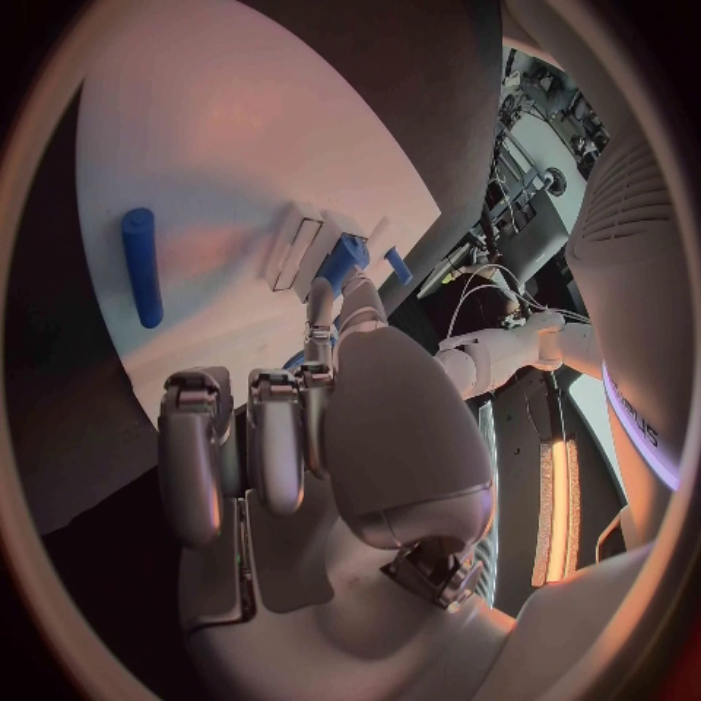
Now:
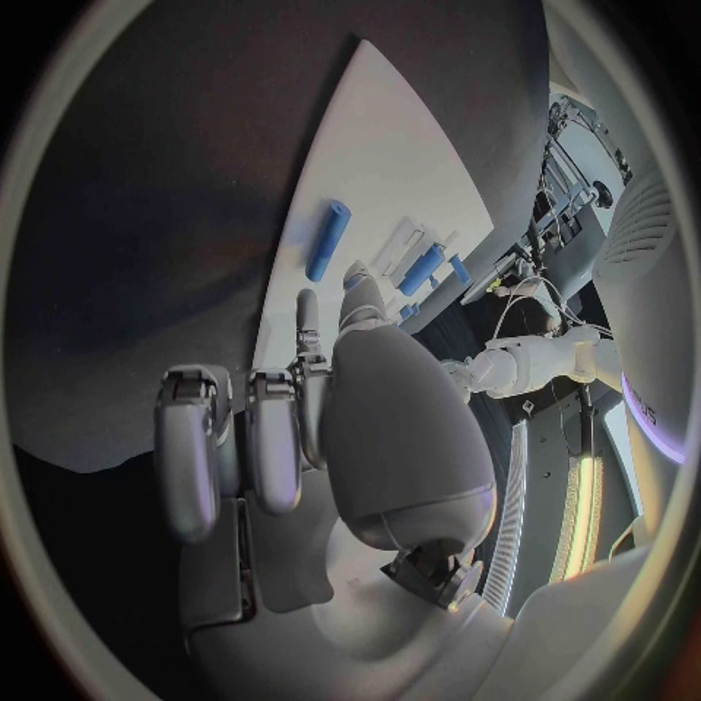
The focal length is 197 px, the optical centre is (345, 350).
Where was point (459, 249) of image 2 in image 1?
[395, 240]
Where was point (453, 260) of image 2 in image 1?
[390, 255]
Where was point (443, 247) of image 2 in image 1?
[365, 240]
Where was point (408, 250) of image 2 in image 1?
[304, 253]
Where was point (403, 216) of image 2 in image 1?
[285, 206]
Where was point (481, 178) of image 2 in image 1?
[412, 143]
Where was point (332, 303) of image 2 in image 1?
[221, 336]
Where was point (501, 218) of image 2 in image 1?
[449, 202]
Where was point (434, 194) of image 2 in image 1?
[332, 166]
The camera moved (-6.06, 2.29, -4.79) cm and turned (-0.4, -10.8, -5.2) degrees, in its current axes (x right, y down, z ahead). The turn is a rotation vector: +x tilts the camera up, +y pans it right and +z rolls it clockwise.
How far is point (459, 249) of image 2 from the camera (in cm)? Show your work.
Same point in image 1: (395, 240)
Lens distortion: too large to triangulate
Estimated depth: about 27.1 cm
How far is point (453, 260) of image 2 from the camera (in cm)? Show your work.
Same point in image 1: (390, 255)
Lens distortion: too large to triangulate
Estimated depth: about 27.3 cm
